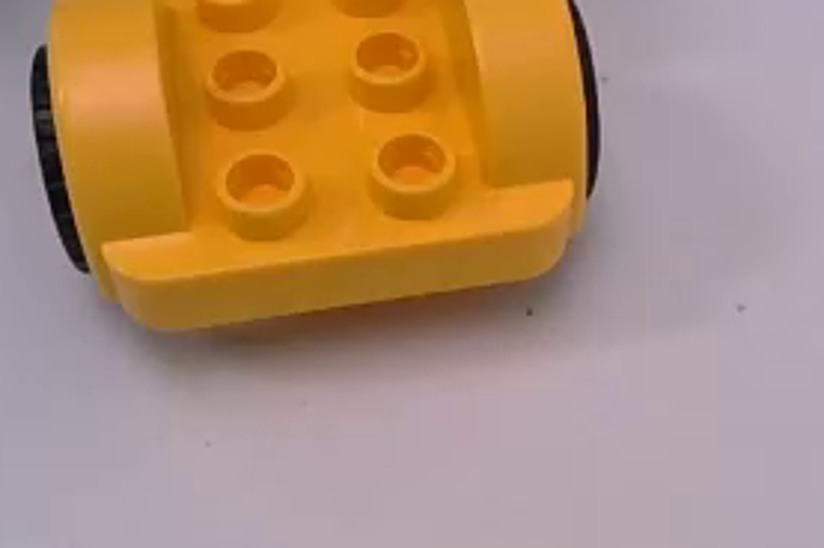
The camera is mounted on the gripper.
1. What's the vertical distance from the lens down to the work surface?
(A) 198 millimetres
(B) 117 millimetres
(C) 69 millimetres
B
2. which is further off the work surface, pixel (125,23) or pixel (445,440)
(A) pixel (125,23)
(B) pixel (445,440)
A
